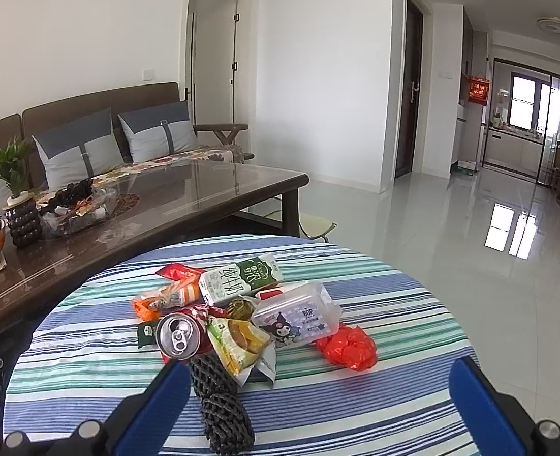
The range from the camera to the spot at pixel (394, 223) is 202.6cm.
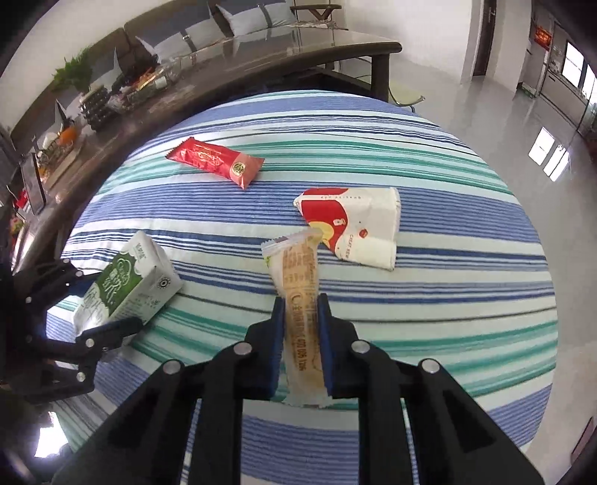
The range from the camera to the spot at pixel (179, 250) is 19.4cm.
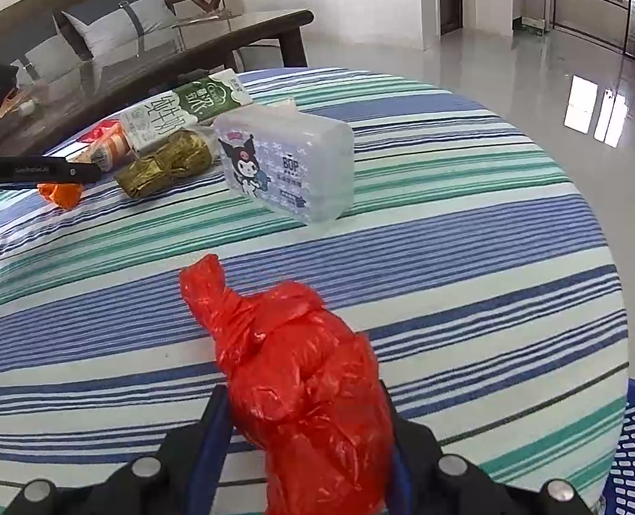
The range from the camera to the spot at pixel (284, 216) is 23.4cm.
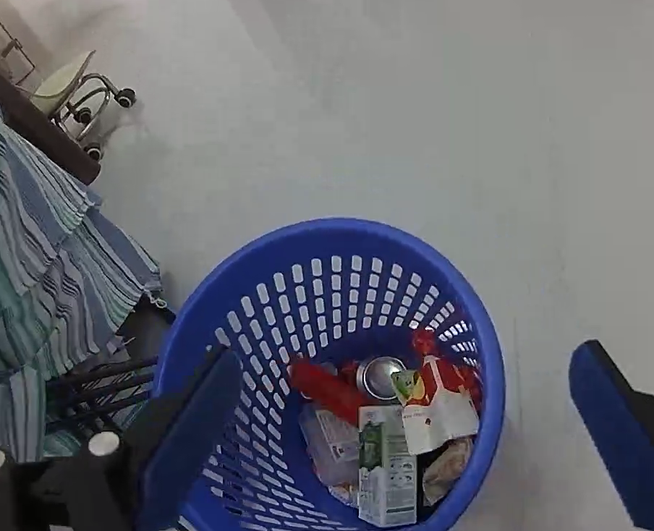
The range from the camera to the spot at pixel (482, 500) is 41.8cm.
